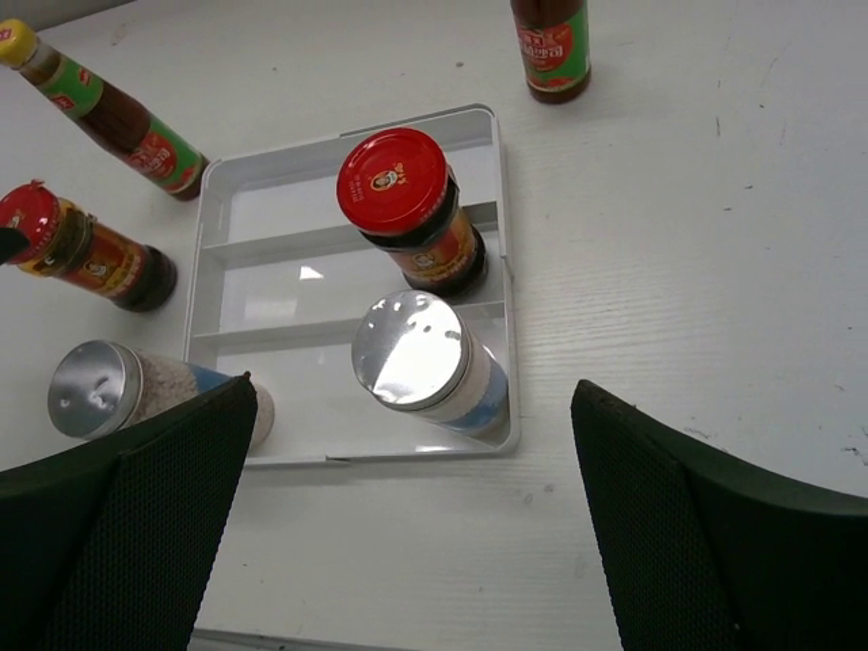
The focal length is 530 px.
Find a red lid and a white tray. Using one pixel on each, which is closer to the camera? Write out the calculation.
Red lid: pixel (393, 176), depth: about 29.5 cm
White tray: pixel (288, 278), depth: about 46.6 cm
Depths: 29.5 < 46.6
Answer: red lid
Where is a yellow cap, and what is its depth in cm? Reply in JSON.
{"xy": [22, 50], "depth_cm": 37.7}
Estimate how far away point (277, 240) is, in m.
0.460
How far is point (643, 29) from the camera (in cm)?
43.7
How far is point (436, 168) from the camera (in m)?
0.289
